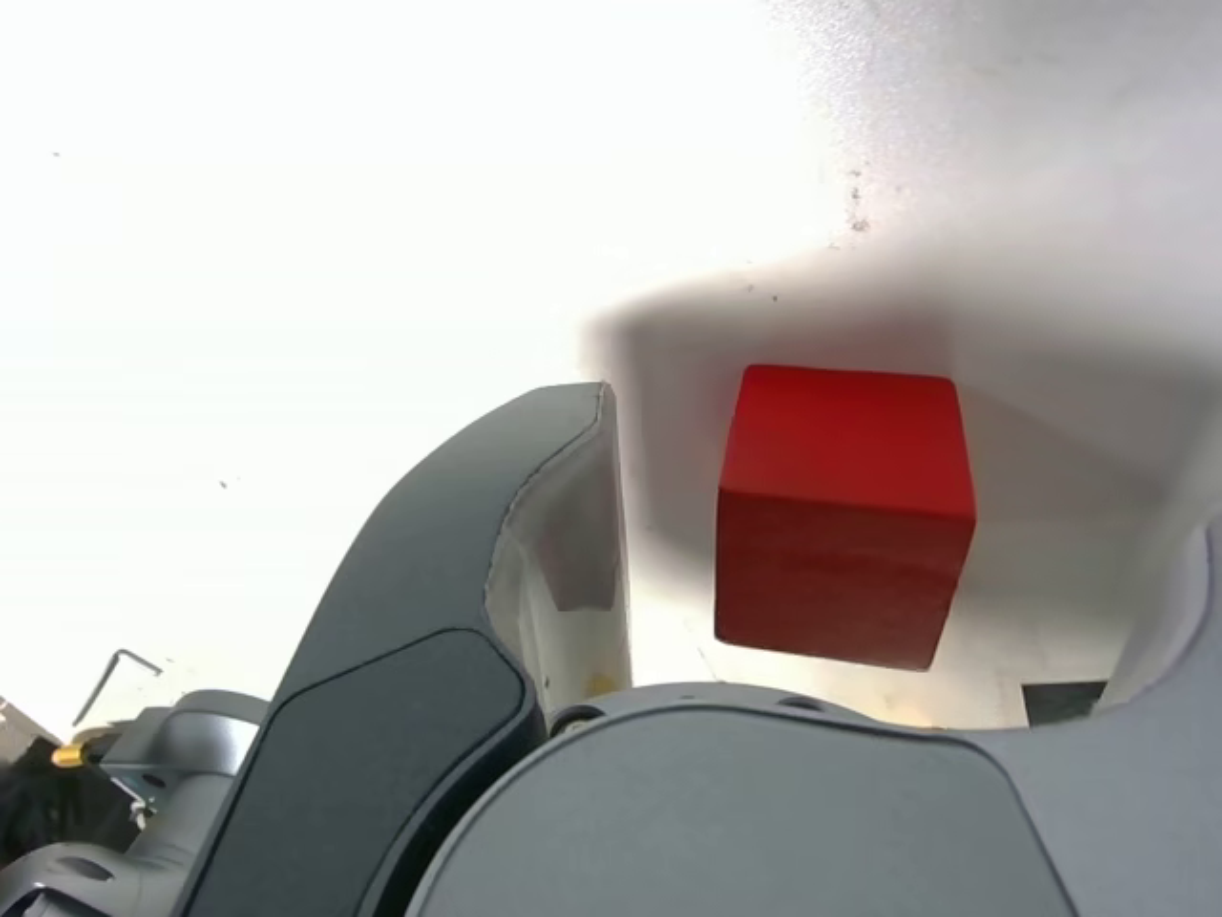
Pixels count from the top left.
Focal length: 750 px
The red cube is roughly 39 millimetres across.
